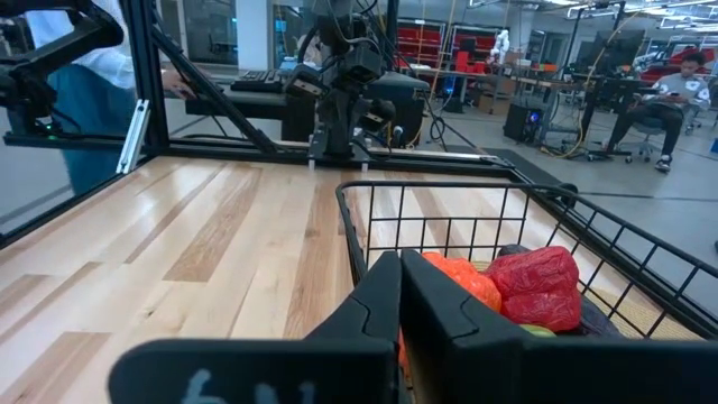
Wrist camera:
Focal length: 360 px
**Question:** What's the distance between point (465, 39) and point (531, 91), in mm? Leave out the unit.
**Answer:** 1027

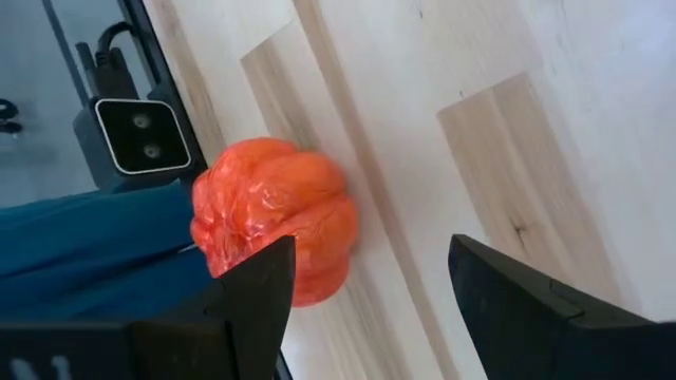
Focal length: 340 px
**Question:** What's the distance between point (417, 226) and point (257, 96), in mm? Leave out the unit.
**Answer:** 112

